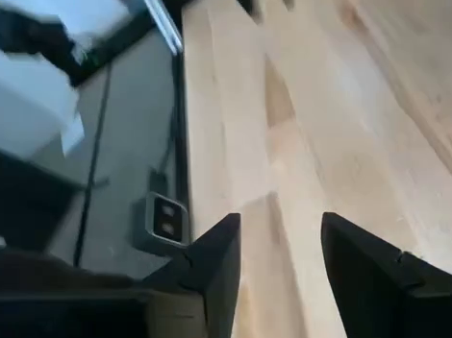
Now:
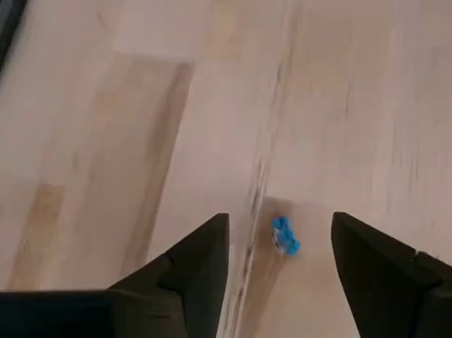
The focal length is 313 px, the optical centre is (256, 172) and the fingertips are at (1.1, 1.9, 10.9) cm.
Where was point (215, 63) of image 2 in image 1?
[284, 185]
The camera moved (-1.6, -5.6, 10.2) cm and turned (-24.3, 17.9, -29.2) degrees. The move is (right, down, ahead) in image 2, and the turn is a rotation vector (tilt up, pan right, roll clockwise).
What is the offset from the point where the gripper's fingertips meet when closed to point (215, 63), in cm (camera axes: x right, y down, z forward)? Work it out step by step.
Match in image 1: (284, 185)
Lens distortion: small, but the shift is too small to rely on once the turn is undone
Depth ≈ 14.8 cm
Right of the camera = (x - centre x) * depth / focal length = (215 - 256) * 14.8 / 313 = -1.9 cm
Down from the camera = (y - centre y) * depth / focal length = (63 - 172) * 14.8 / 313 = -5.2 cm
Offset = (right, down, depth) - fingertips = (-1.9, -5.2, 14.8) - (1.1, 1.9, 10.9) = (-3.0, -7.1, 3.9) cm
If I closed now, would that point be between the fingertips? no
